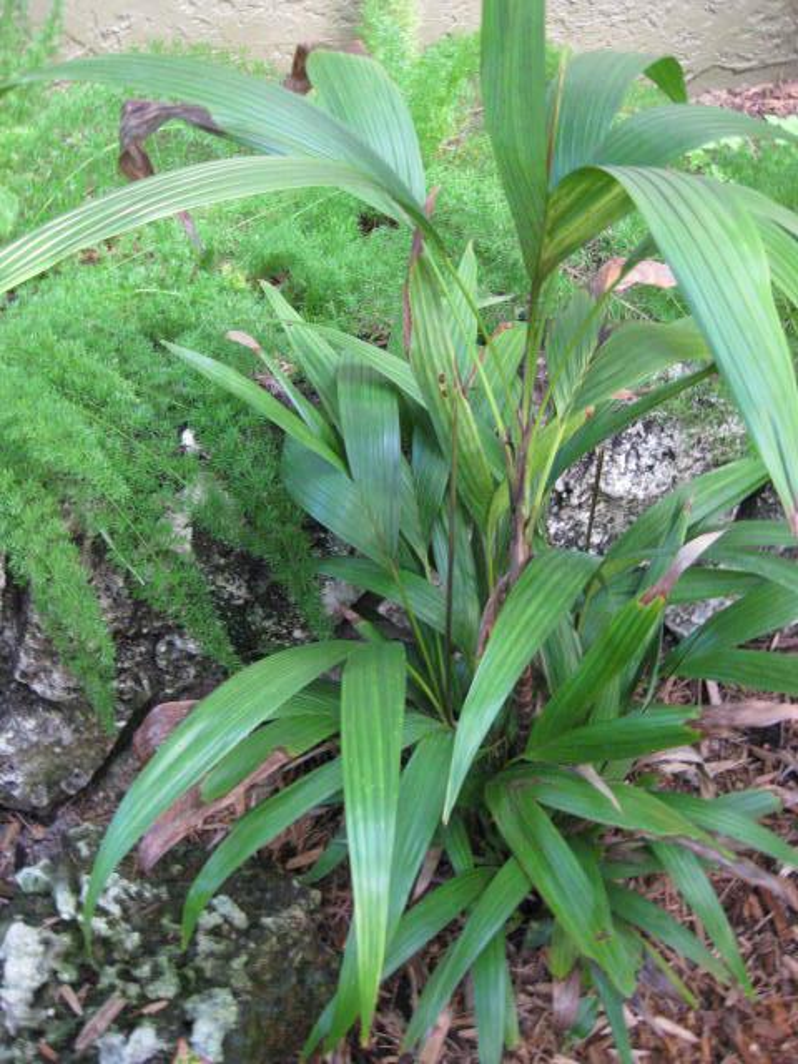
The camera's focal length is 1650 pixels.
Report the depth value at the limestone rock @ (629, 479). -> Approximately 1.76 meters
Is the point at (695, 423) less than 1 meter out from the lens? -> No
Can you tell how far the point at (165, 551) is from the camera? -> Approximately 1.60 meters
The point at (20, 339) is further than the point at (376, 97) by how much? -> Approximately 0.25 meters
